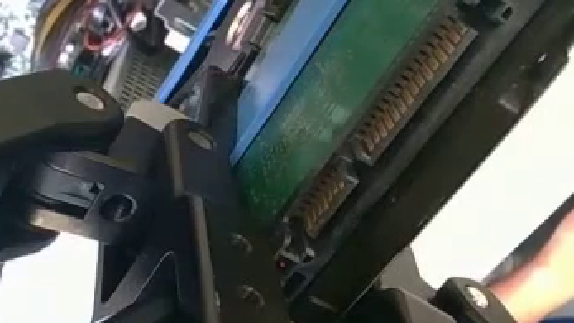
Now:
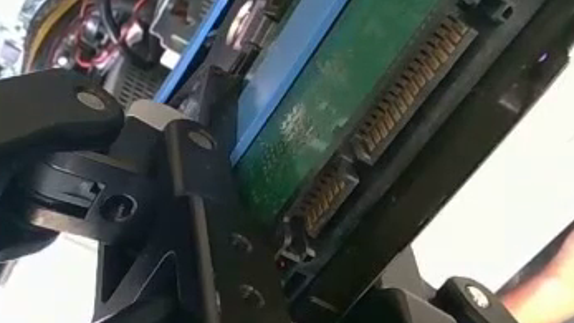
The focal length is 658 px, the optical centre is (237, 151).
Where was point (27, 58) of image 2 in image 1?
[36, 45]
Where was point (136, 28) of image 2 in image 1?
[140, 17]
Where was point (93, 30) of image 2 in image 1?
[99, 18]
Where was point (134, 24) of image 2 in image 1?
[139, 12]
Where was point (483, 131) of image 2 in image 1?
on the gripper
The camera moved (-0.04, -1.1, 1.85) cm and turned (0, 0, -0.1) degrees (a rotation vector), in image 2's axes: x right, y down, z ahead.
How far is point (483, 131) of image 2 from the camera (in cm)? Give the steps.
Same point in image 1: it moves with the camera, so can't triangulate
Estimated depth ≈ 9.6 cm
